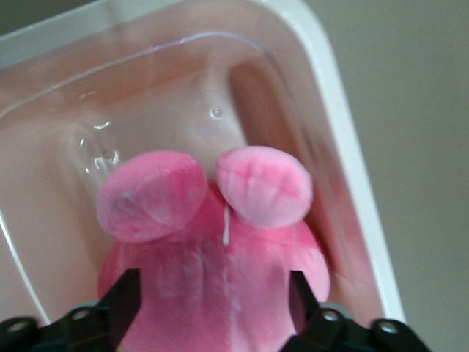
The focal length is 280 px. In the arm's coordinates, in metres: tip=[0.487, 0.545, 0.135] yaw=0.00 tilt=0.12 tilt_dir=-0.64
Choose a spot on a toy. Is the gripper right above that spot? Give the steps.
Toy: pixel (215, 247)
Where the gripper would land: (217, 277)
Offset right in the image ≈ 0.000 m
Offset up in the image ≈ 0.014 m
Image right, in the arm's axes = (cos(yaw), sin(yaw)) = (cos(0.00), sin(0.00)) = (1.000, 0.000)
Image up, in the arm's axes = (-sin(yaw), cos(yaw)) = (0.000, 1.000)
Move = offset right × image right + offset up × image up = 0.000 × (1.000, 0.000) + 0.014 × (0.000, 1.000) = (0.000, 0.014) m
Target = tip + move = (0.487, 0.545) + (0.000, 0.014) = (0.487, 0.559) m
Distance to move = √(0.000² + 0.014²) = 0.014 m
Lined up (within 0.02 m)? 0.014 < 0.02, so yes
